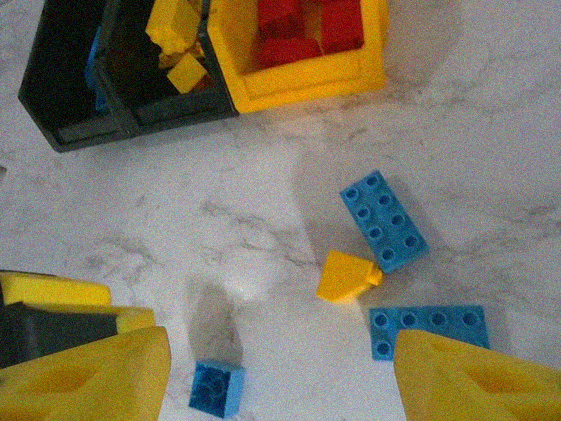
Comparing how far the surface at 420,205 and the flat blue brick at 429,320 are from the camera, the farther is the surface at 420,205.
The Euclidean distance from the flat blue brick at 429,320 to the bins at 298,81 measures 187 mm.
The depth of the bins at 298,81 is 259 mm.
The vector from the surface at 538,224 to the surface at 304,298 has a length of 156 mm.
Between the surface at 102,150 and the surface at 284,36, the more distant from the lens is the surface at 102,150.
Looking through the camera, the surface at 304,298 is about 253 mm away.
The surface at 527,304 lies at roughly 197 mm from the camera.
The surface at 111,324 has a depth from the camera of 148 mm.
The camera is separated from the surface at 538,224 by 205 mm.
